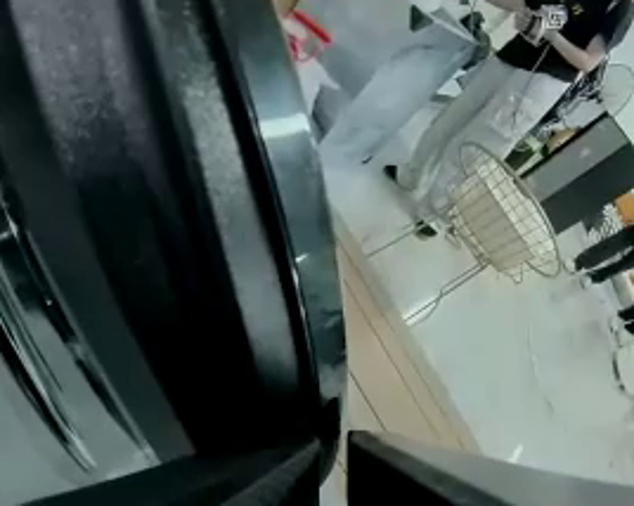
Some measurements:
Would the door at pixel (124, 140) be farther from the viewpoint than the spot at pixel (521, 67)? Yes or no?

No

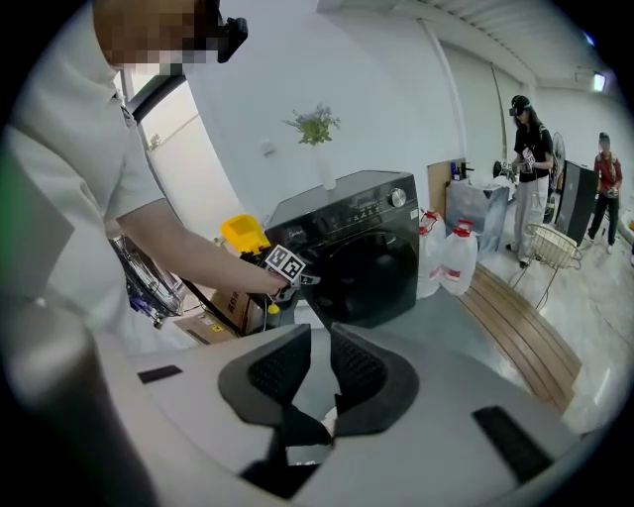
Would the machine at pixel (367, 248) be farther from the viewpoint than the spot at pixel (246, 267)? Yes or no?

Yes

